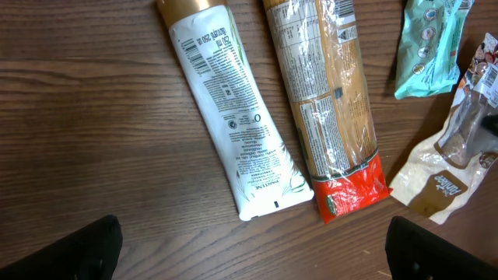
In order to align with the teal packet near 428,72, should the arm translate left or right? Use a full sentence.
=> Relative to my fingers, the teal packet near 428,72 is on my right.
Which way in the onboard image, up or down, gets the tool pointing at the teal packet near 428,72? Use a full sentence.
=> In this camera frame, the fingers aim at the teal packet near 428,72 once they move up.
find the forward offset of the teal packet near 428,72 from the fingertips along the tool axis
Use a full sentence.
=> The along-axis distance from the fingertips to the teal packet near 428,72 works out to 0.202 m.
